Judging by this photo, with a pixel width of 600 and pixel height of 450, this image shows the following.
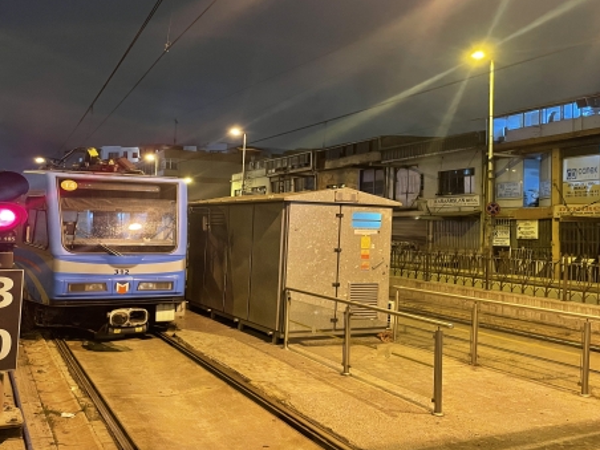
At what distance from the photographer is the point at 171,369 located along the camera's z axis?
27.9 feet

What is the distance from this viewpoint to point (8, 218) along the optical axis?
4.75 m

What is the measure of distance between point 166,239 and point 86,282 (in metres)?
1.56

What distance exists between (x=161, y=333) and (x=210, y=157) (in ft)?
198

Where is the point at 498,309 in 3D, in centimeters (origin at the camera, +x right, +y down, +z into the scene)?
(543, 233, 1715)

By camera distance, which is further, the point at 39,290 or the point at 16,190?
the point at 39,290

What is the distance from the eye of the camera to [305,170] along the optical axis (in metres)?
42.9

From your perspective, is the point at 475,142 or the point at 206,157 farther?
the point at 206,157

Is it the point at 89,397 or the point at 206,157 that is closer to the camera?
the point at 89,397

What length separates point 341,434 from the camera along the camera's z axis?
5.88 metres

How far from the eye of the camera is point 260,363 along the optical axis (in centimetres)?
883

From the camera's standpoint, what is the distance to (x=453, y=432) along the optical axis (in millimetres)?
6097

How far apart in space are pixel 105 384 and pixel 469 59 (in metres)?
17.7

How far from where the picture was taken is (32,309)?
10.6 meters

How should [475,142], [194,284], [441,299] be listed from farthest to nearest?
[475,142] > [441,299] > [194,284]

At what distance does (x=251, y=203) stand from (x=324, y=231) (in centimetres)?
157

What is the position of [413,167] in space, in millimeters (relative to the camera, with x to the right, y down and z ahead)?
(6308, -3184, 34581)

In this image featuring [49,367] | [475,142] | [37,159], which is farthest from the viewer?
[37,159]

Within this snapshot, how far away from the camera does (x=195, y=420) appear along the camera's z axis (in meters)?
6.37

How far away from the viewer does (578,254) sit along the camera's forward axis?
85.8ft

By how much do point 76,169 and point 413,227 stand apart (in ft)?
85.2

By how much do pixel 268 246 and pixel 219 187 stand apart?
57647 mm

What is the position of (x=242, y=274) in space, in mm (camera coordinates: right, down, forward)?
(-1103, 935, 11659)
